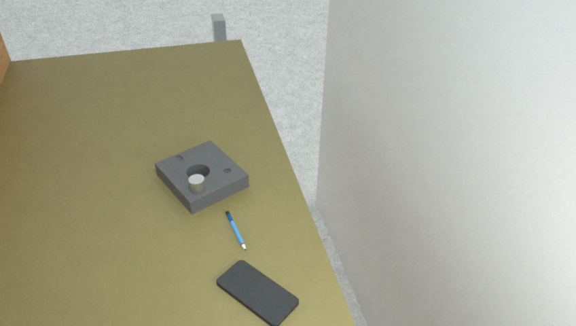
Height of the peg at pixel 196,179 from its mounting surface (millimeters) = 31
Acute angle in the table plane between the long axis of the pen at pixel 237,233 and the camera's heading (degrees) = 24
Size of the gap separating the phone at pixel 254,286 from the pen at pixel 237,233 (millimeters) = 28
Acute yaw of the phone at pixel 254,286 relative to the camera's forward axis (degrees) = 51
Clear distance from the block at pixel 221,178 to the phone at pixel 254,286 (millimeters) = 178
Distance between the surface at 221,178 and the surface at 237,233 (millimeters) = 155
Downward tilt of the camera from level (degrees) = 39
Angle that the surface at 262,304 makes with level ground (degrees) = 0
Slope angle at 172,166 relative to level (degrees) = 0
